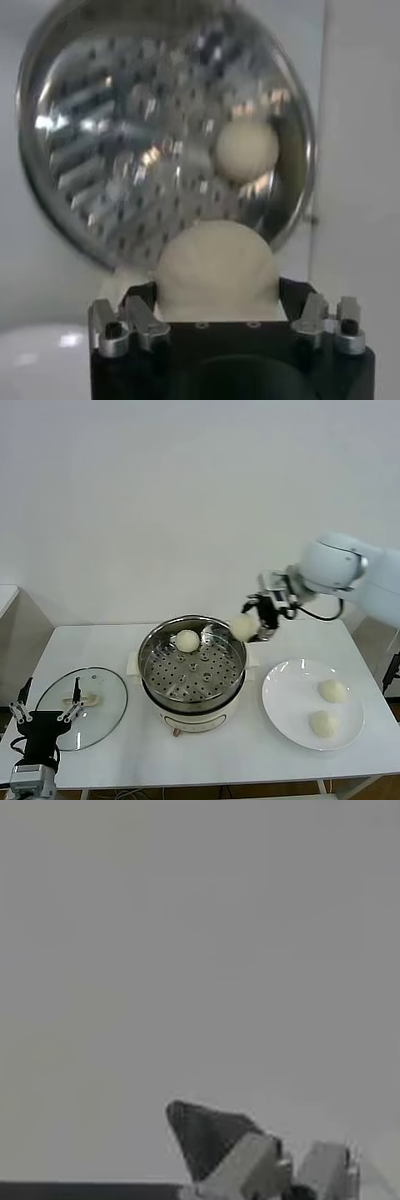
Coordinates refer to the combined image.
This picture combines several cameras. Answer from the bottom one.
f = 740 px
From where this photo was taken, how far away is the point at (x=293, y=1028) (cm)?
70.1
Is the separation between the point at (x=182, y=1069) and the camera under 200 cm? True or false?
true
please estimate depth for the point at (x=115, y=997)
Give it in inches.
27.0
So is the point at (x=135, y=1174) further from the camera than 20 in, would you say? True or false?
true
